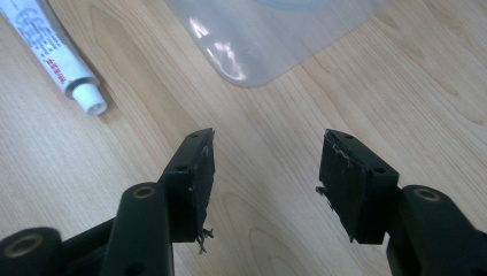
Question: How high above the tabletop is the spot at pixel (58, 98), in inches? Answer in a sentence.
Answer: The spot at pixel (58, 98) is 0.0 inches above the tabletop.

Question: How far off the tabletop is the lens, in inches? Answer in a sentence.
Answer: The lens's height over the tabletop is 6.9 inches.

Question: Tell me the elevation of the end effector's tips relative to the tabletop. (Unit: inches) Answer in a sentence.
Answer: The tool tip's height over the tabletop is 2.7 inches.

